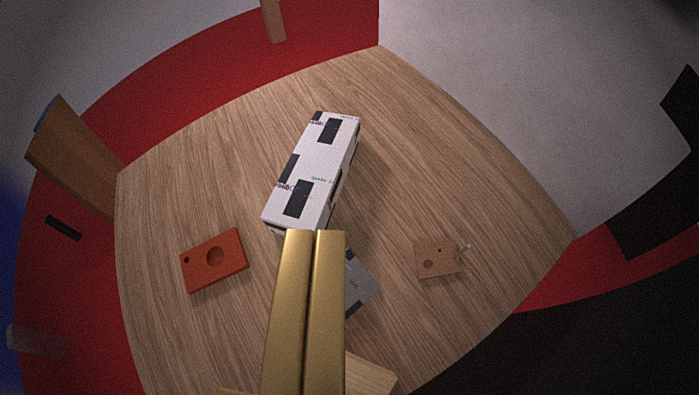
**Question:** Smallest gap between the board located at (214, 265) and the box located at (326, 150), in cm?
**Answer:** 5.8cm

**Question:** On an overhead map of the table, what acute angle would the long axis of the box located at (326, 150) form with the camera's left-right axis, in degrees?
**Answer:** 73 deg

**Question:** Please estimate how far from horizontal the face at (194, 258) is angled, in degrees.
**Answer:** 0 deg

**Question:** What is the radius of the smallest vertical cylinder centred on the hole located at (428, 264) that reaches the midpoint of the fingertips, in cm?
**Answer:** 13.0cm

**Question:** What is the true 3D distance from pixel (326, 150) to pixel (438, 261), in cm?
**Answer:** 25.1cm

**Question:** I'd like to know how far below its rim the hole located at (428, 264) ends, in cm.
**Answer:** 0.5cm

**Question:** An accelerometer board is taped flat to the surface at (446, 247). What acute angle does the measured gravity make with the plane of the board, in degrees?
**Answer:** 90 deg

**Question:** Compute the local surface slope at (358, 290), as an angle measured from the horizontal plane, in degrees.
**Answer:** 36 deg

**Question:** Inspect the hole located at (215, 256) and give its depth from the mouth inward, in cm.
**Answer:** 0.9cm

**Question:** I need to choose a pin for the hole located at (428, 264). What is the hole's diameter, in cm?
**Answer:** 1.5cm

